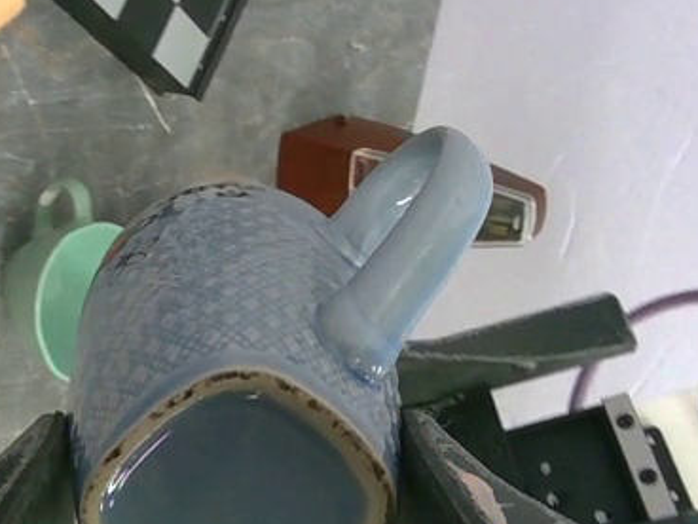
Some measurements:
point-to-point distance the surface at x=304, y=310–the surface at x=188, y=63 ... 41.7 centimeters
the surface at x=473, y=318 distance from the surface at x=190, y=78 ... 44.2 centimeters
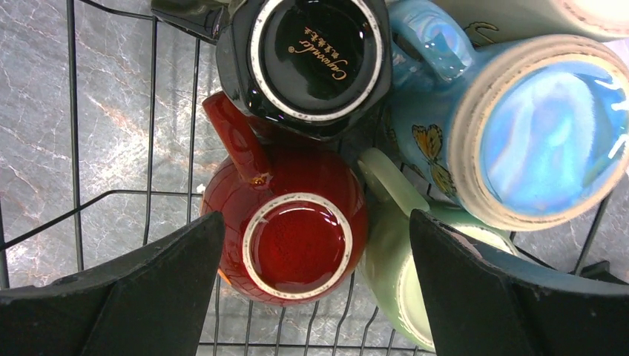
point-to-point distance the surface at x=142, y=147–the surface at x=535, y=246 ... 36.9 centimeters
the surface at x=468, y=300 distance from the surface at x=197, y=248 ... 9.1 centimeters
